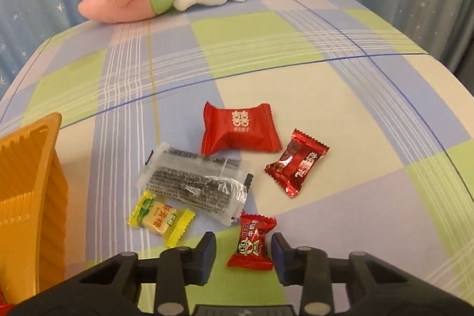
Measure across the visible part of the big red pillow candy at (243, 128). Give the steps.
Physical span ≈ 6.2 cm
Edge pixels: (204, 128), (275, 128)
Span in the image = 275 - 204 = 71 px
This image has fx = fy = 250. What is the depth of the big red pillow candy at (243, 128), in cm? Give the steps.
Distance from the camera = focal length * physical span / span in the image = 250 * 6.2 / 71 = 21.8 cm
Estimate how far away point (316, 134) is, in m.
0.225
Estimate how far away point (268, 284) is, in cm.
15.9
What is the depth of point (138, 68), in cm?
29.5
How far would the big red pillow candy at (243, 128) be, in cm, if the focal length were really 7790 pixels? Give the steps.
Distance from the camera = focal length * physical span / span in the image = 7790 * 6.2 / 71 = 680.3 cm
